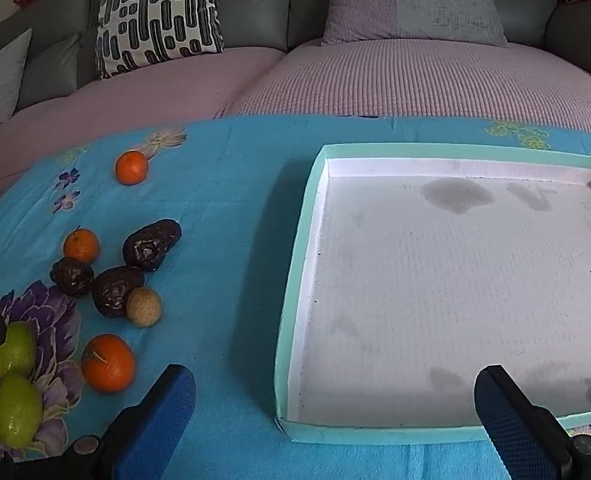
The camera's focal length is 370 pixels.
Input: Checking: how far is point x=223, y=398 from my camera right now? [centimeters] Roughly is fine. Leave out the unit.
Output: 18
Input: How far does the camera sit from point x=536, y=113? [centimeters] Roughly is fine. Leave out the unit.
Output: 39
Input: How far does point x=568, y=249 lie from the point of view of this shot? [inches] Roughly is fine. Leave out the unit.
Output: 8
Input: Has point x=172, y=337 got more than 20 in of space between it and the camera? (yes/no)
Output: No
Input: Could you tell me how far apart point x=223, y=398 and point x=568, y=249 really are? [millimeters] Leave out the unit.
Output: 246
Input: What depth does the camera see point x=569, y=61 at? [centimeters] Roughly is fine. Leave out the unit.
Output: 59
